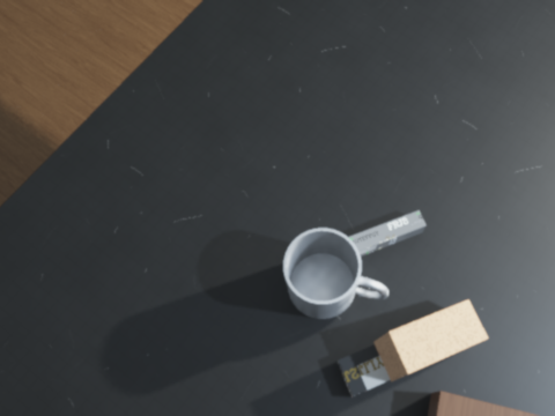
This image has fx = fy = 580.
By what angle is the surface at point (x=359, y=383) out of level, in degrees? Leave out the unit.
0
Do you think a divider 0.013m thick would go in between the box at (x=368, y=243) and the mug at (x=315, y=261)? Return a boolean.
false
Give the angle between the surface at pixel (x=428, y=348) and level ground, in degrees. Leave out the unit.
16
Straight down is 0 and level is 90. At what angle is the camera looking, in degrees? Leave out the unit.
20
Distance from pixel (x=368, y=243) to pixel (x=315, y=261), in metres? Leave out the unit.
0.072
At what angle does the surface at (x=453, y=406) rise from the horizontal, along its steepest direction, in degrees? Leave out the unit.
0
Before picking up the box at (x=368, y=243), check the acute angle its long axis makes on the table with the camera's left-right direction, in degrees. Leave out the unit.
20
